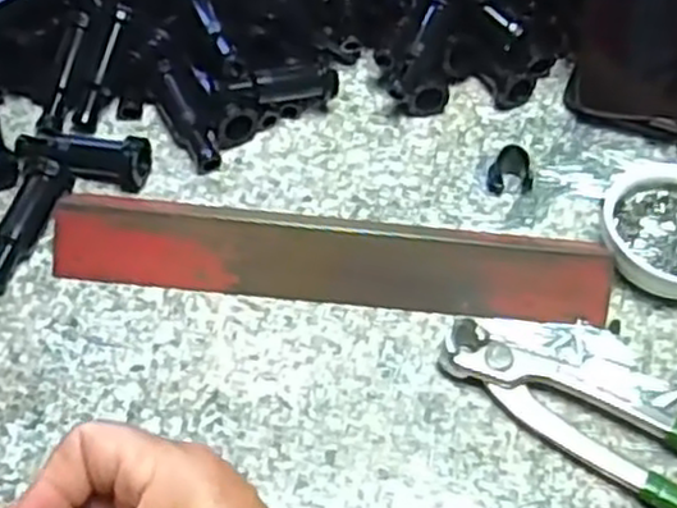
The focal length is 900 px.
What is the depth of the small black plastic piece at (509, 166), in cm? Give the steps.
Edge pixels: (502, 148), (502, 193)
Real size ≈ 2.3 cm
Size in pixels = 193 - 148 = 45 px
Depth = focal length × real size / size in pixels = 900 × 2.3 / 45 = 46.0 cm
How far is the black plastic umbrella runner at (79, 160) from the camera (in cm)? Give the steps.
Edge pixels: (19, 137), (149, 174)
Real size ≈ 6.7 cm
Size in pixels = √((149 - 19)² + (174 - 137)²) = 135 px
Depth = focal length × real size / size in pixels = 900 × 6.7 / 135 = 44.7 cm
